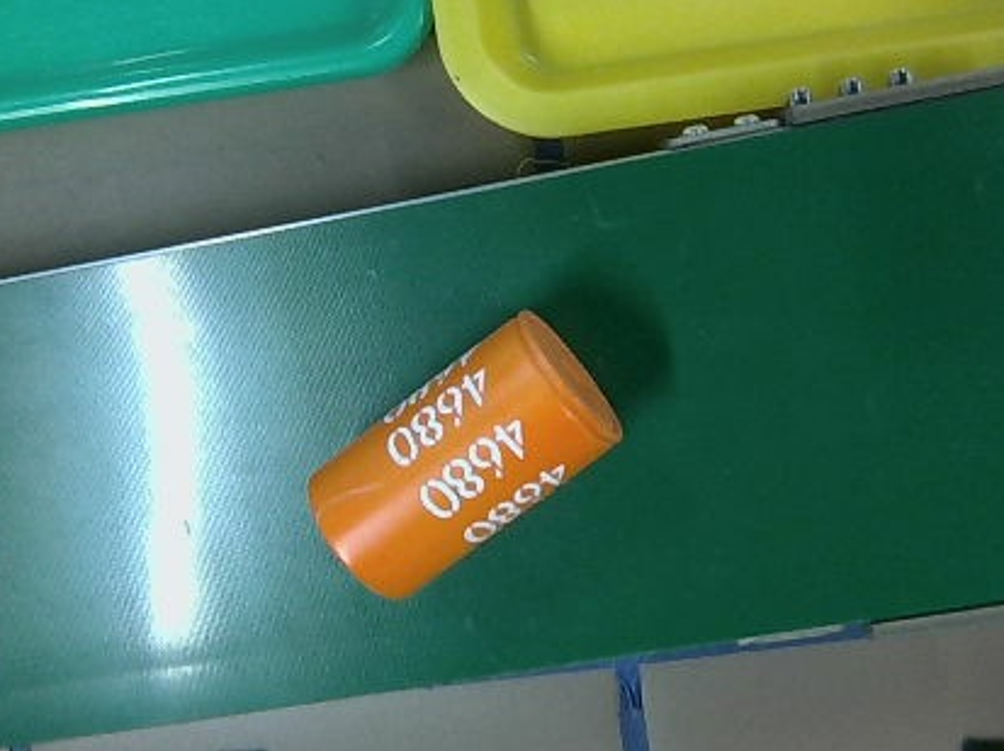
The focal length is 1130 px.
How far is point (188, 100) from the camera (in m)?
0.379
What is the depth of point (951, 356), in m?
0.328
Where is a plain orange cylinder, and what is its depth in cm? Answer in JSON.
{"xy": [484, 443], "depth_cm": 30.2}
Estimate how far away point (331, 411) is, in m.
0.347
